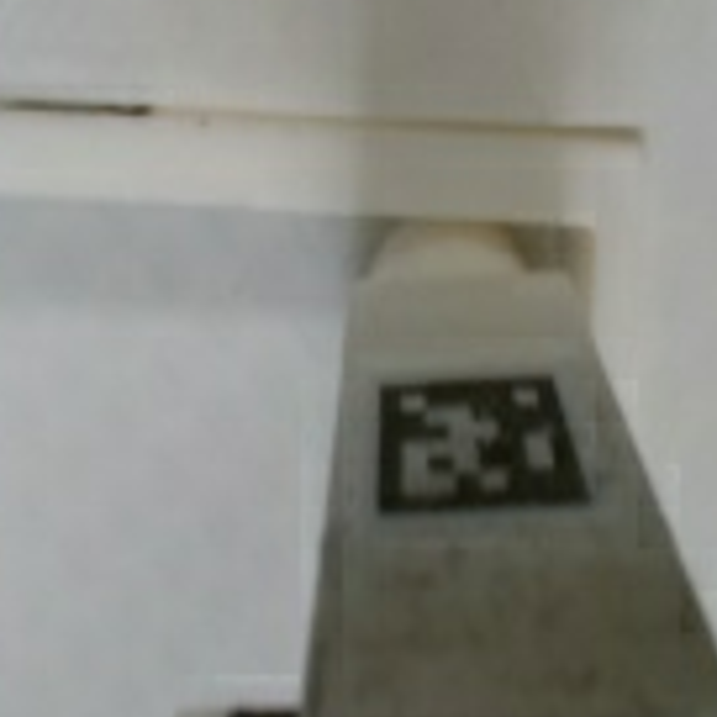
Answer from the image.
(1) Could you estimate how far point column 260, row 71 is from the camera? Answer in centimetres.
Solution: Point column 260, row 71 sits about 11.3 centimetres away.
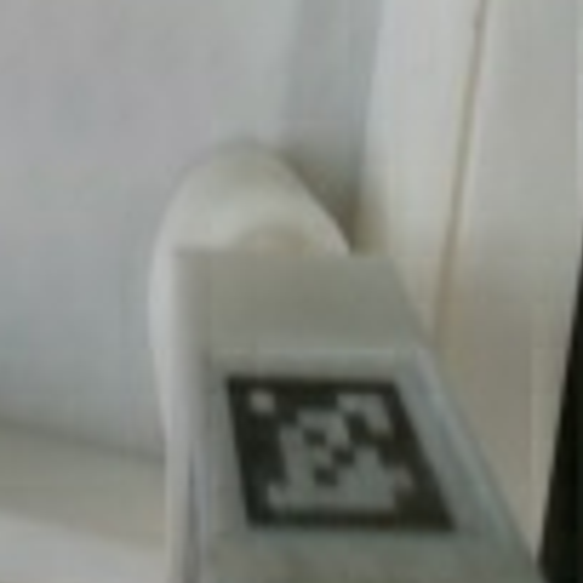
(2) Could you estimate how far point column 442, row 511 is from the camera? Answer in centimetres.
Solution: Point column 442, row 511 sits about 8.9 centimetres away.
